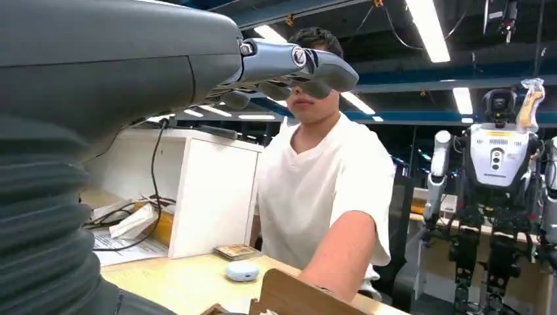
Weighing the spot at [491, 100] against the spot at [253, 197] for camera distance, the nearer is the spot at [253, 197].
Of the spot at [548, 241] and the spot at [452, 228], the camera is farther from the spot at [452, 228].
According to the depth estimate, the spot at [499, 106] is 6 feet from the camera.
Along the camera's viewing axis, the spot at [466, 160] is 5 feet out.
